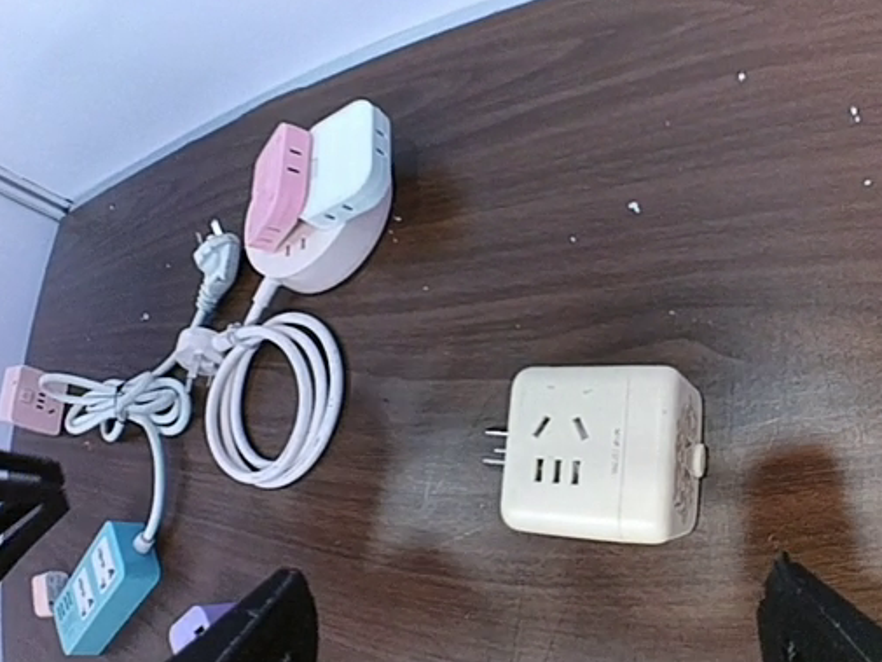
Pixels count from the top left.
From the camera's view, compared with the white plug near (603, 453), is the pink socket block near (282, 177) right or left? left
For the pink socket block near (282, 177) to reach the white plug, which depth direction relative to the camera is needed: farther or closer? closer
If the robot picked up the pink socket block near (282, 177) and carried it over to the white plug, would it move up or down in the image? down
